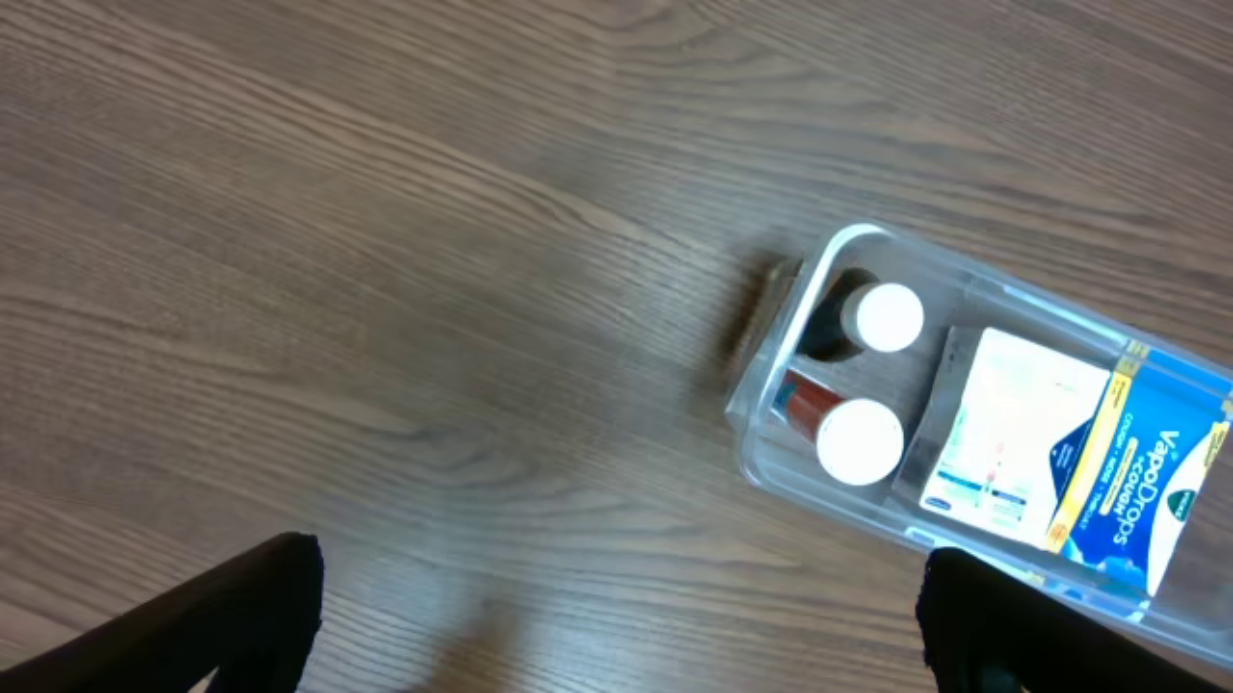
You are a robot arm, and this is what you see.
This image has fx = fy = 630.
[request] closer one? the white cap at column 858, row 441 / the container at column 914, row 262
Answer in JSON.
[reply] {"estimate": "white cap"}
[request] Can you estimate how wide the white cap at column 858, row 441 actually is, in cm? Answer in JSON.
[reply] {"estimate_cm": 3.5}
